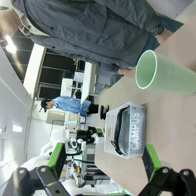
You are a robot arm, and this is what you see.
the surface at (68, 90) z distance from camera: 469 cm
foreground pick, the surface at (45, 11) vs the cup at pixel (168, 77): The cup at pixel (168, 77)
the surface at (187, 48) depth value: 38 cm
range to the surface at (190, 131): 36 cm
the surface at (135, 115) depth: 54 cm
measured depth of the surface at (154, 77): 28 cm
